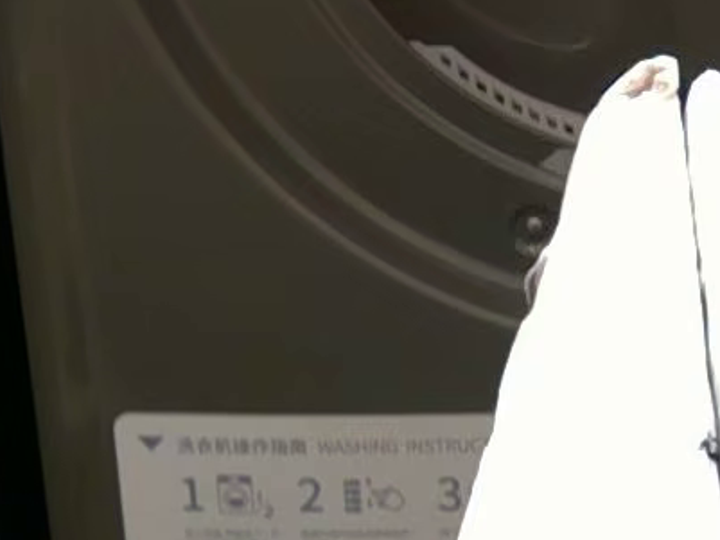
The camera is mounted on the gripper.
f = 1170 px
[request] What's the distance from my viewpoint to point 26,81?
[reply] Its depth is about 57.1 cm.
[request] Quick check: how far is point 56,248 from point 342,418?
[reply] approx 15.6 cm
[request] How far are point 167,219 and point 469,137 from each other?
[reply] Around 14.6 cm, point to point.
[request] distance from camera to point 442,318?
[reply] Looks like 57.0 cm.
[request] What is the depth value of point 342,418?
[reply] The camera is 59.2 cm from point 342,418.
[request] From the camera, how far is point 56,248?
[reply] Roughly 59.2 cm from the viewpoint.
